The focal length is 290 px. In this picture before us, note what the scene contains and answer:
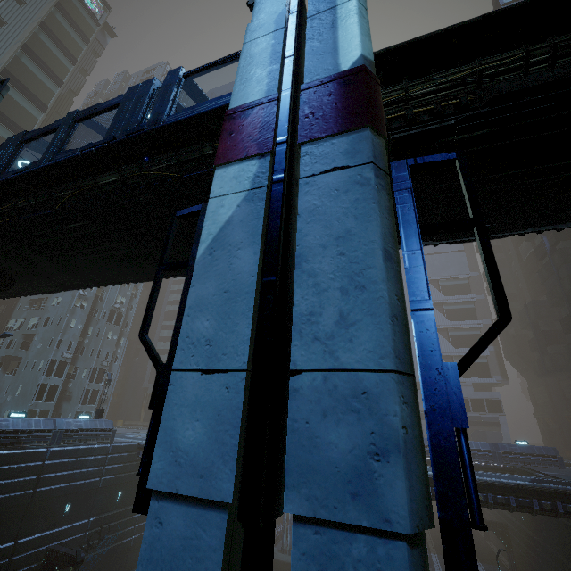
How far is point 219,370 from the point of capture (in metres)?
2.43

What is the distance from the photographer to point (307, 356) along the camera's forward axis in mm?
2230

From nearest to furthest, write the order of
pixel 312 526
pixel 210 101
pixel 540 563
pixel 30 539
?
1. pixel 312 526
2. pixel 210 101
3. pixel 30 539
4. pixel 540 563

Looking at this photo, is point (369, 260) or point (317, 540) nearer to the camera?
point (317, 540)

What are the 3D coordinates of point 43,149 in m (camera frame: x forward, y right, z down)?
(11.57, -9.82, -5.51)

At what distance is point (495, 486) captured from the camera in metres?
20.7

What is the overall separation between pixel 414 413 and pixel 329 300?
1005mm

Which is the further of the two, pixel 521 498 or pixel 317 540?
pixel 521 498

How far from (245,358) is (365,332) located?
3.29 feet

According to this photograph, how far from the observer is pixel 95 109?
9297 mm

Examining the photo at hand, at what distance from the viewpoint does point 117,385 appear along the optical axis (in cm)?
6094

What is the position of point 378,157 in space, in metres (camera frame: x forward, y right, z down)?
(2.95, 0.96, -1.32)

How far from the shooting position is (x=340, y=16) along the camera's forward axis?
4191 mm

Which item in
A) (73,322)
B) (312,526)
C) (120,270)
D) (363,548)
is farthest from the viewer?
(73,322)

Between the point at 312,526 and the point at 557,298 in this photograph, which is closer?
the point at 312,526

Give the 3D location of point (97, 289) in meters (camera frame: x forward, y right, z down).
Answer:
(45.56, -29.97, 0.64)

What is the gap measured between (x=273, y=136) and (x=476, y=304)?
76.5 m

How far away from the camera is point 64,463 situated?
24.6 m

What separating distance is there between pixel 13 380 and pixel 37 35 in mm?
49802

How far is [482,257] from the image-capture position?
2473 millimetres

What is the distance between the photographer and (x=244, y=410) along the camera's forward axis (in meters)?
2.26

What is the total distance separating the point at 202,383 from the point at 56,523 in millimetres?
34015

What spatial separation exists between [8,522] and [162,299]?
52448 millimetres
